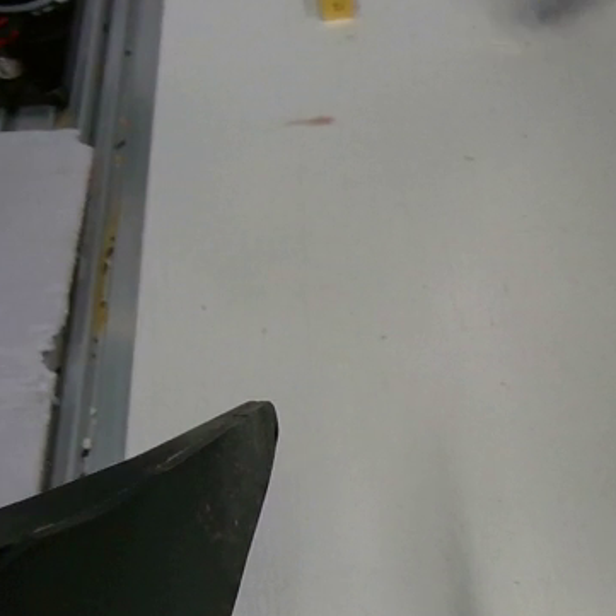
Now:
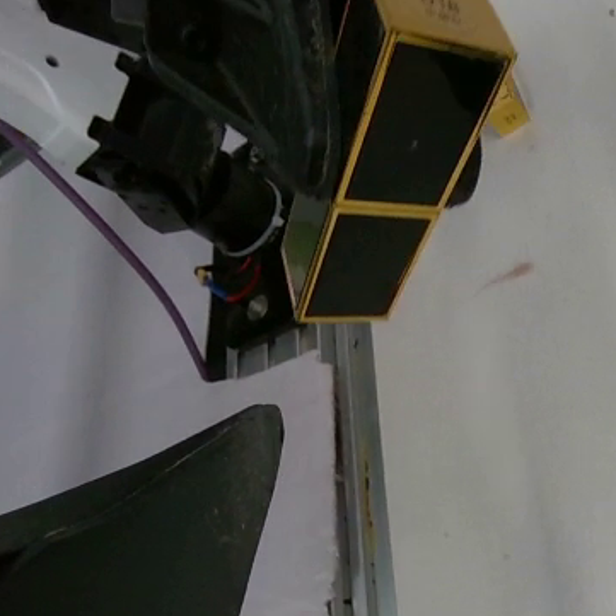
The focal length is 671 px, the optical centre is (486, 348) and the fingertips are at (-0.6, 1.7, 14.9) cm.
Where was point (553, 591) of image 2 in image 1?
[306, 361]
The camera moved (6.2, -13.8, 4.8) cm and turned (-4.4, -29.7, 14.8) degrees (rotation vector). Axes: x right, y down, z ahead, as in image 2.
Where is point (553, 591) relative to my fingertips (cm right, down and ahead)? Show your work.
Same point in image 1: (306, 361)
Lens distortion: small
Without the rotation = (306, 361) rotated by (4.4, 29.7, -14.8) degrees = (661, 309)
Shift in y = 309 - 591 = -282 px
Pixels from centre = 309 - 348 = -39 px
Depth = (focal length · move down - pixels from centre · move ahead) / shift = (671 · (-13.8) - (-39) · 4.8) / (-282) = (-9259.8 - (-187.2)) / (-282) = -9072.6 / (-282) = 32.2 cm
Right of the camera = (x - centre x) · depth / focal length = (553 - 486) · 32.2 / 671 = 3.2 cm
Down from the camera = (y - centre y) · depth / focal length = (591 - 348) · 32.2 / 671 = 11.7 cm
From the fingertips = (right, down, depth) - fingertips = (3.2, 11.7, 32.2) - (-0.6, 1.7, 14.9) = (3.8, 10.0, 17.3) cm
Between the fingers? no
